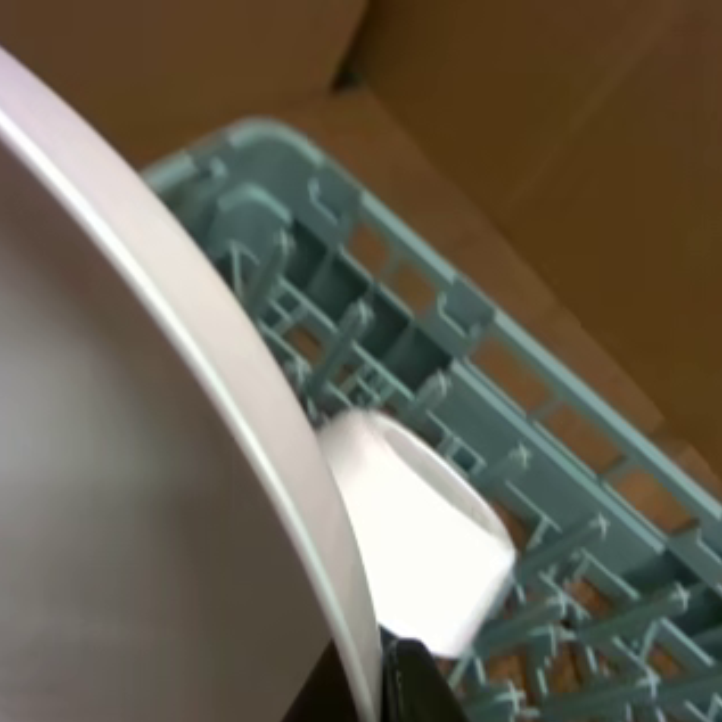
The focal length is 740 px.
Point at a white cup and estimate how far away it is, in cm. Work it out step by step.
Pixel: (415, 524)
Edges: (391, 418), (466, 647)
Size in pixels = sqrt((466 - 391)**2 + (647 - 418)**2) = 241 px
Real size ~ 9.8 cm
Depth = focal length * real size / size in pixels = 740 * 9.8 / 241 = 30.1 cm
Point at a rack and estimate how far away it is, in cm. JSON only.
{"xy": [652, 595], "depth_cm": 40.9}
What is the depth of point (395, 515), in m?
0.28
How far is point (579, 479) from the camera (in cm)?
40.2
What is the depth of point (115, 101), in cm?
45.8
